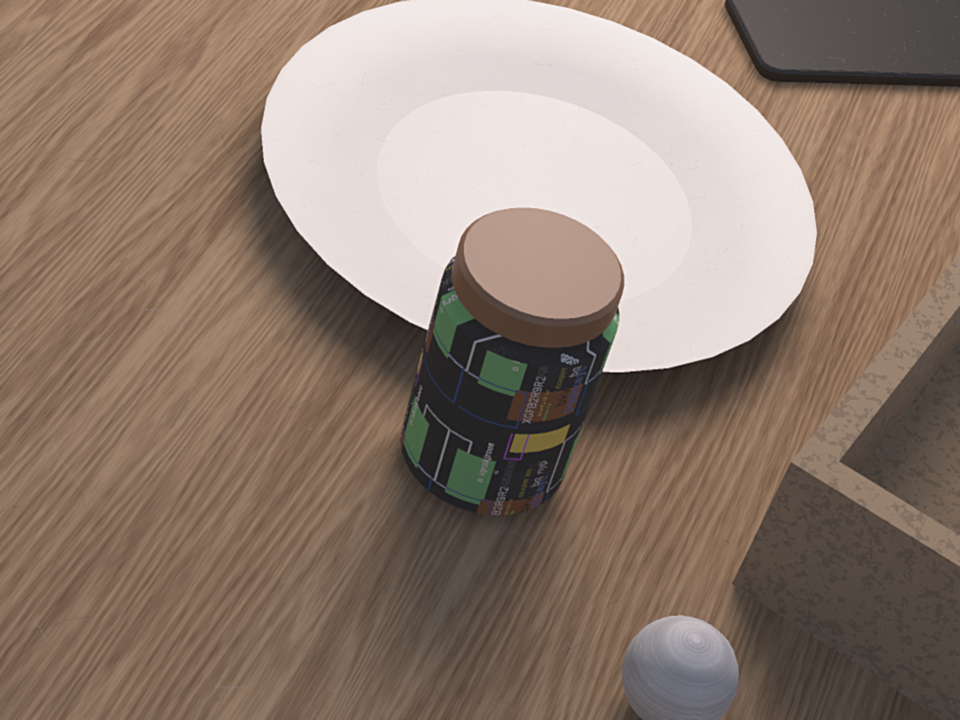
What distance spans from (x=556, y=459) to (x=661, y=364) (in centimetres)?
9.2

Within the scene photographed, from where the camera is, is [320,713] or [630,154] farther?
[630,154]

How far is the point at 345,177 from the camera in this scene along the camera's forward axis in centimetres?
88.6

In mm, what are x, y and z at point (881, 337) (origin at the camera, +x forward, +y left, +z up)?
(900, -187, 10)

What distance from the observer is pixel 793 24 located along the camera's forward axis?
41.54 inches

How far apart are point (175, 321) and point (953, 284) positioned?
1.079 feet

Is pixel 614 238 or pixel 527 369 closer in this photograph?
pixel 527 369

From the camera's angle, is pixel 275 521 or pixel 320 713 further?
pixel 275 521

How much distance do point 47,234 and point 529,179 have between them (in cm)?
23.0

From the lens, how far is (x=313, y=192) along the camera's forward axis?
0.864 metres

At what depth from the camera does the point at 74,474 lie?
0.744 m

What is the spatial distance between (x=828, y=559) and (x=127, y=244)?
329 millimetres

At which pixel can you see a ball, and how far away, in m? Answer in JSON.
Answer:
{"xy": [680, 671], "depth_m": 0.689}

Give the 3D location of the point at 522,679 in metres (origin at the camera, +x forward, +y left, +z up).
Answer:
(0.720, -0.016, -0.119)

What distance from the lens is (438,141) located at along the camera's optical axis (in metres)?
0.927

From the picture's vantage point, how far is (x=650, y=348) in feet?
2.745

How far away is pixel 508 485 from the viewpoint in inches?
29.67

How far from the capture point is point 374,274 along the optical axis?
83.3 cm
